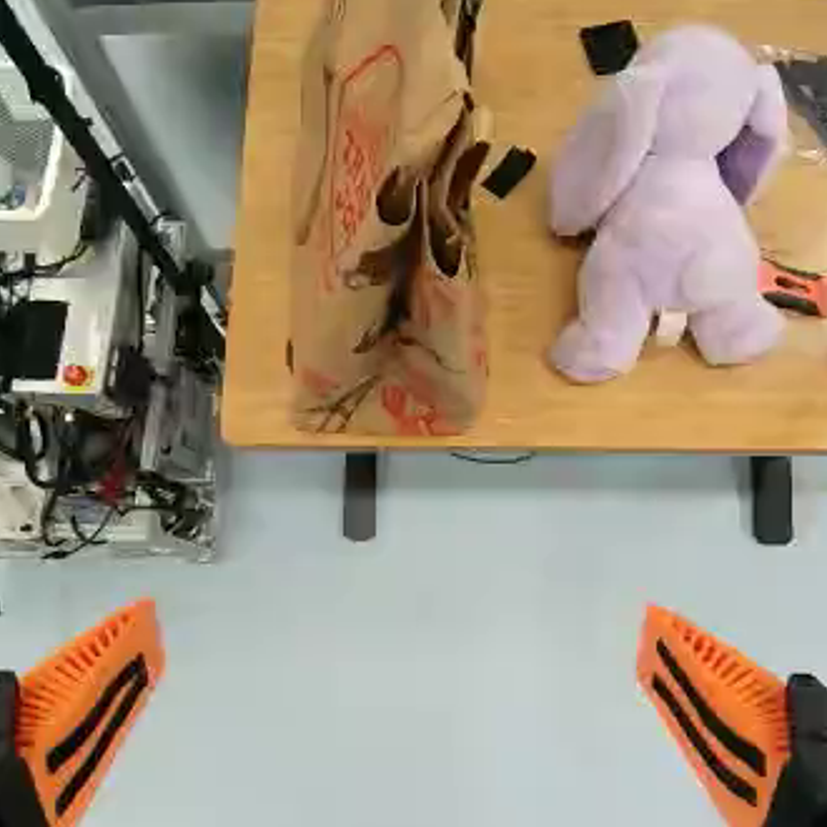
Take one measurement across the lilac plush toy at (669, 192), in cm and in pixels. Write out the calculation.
Real size ~ 24.6 cm
Edges: (669, 31), (669, 327)
Apparent size = 327 - 31 = 296 px
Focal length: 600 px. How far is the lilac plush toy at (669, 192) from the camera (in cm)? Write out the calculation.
Depth = focal length * real size / apparent size = 600 * 24.6 / 296 = 49.9 cm
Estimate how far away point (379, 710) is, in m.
1.203
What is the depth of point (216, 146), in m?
1.054
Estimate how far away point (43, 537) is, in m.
0.882
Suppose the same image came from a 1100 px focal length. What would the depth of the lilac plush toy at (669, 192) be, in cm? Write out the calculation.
Depth = focal length * real size / apparent size = 1100 * 24.6 / 296 = 91.4 cm
